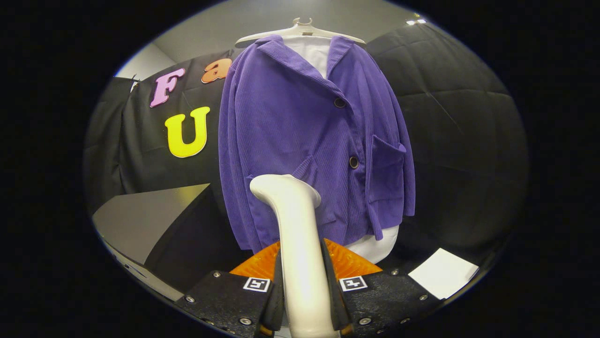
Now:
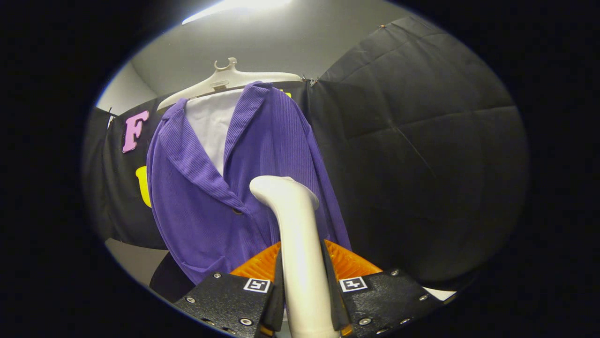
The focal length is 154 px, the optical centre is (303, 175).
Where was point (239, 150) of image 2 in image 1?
[340, 68]
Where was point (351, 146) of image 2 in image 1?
hidden
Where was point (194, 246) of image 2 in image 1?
[285, 142]
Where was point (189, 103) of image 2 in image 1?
[283, 37]
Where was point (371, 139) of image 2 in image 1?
[409, 100]
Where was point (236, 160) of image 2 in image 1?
[338, 74]
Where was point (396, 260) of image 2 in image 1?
[426, 214]
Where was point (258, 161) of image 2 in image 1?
[355, 78]
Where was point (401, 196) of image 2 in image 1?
[434, 149]
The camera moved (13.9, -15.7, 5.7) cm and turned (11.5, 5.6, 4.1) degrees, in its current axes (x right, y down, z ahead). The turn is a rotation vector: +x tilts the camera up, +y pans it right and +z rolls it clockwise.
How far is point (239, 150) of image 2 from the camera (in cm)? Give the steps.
Same point in image 1: (340, 68)
Lens distortion: too large to triangulate
Depth by eye ≈ 23.3 cm
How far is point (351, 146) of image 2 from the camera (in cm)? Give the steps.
Same point in image 1: hidden, so can't triangulate
Depth by eye ≈ 75.0 cm
